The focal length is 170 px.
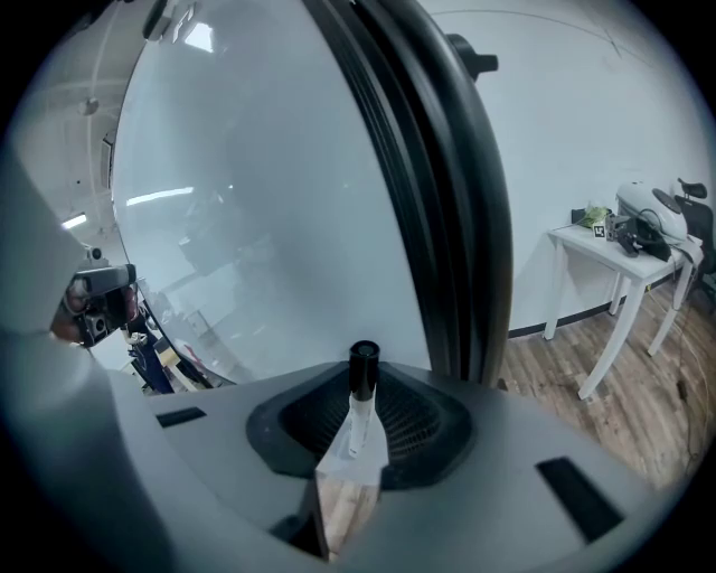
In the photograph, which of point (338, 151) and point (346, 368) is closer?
point (338, 151)

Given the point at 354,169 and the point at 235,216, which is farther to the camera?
the point at 235,216

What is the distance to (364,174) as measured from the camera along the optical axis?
6.5 centimetres

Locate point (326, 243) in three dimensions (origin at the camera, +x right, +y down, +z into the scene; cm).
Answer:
(-1.9, -2.2, 8.9)

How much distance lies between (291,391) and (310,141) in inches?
4.53

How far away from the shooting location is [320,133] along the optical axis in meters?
0.06

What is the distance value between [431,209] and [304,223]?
0.06 m

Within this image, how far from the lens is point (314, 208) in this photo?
0.266 ft

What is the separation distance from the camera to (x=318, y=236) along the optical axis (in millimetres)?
88

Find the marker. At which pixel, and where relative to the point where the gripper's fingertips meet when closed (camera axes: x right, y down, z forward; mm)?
(360, 372), offset (7, 3, -7)

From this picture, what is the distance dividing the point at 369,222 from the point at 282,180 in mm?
53

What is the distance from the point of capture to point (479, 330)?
0.239 ft

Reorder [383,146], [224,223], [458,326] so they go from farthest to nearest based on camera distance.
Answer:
[224,223] → [458,326] → [383,146]

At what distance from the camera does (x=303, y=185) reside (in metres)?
0.08

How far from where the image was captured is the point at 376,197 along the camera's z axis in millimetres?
71

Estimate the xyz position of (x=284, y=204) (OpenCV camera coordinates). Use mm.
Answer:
(-43, -44, 84)

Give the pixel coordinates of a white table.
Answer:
[610, 253]

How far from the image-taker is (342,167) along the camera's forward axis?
0.217 feet

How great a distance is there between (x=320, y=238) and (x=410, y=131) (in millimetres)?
65
